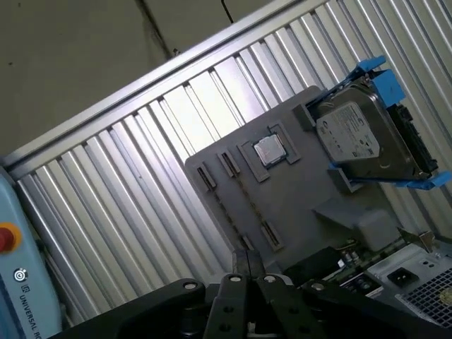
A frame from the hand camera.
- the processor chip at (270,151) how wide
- 1.3 inches
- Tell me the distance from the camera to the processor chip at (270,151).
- 14.1 inches
